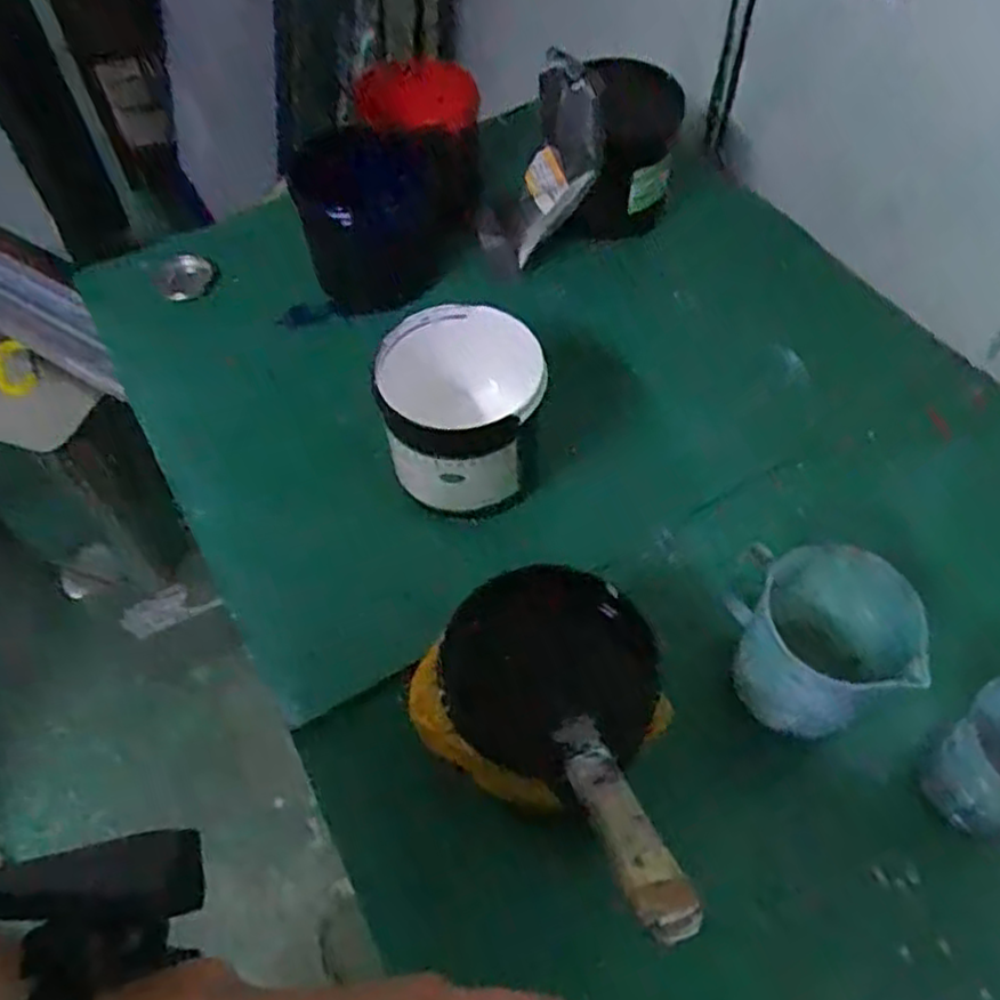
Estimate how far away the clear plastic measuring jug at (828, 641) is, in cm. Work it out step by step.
Edge pixels: (733, 655), (929, 654)
True span ≈ 13.1 cm
Span in the image = √((929 − 733)² + (655 − 654)²) = 196 px
Focal length ≈ 820 px
Depth = focal length × true span ÷ span in the image = 820 × 13.1 ÷ 196 = 54.8 cm
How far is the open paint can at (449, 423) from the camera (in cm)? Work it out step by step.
Edge pixels: (460, 304), (460, 517)
True span ≈ 16.4 cm
Span in the image = 517 − 304 = 213 px
Depth = focal length × true span ÷ span in the image = 820 × 16.4 ÷ 213 = 63.1 cm
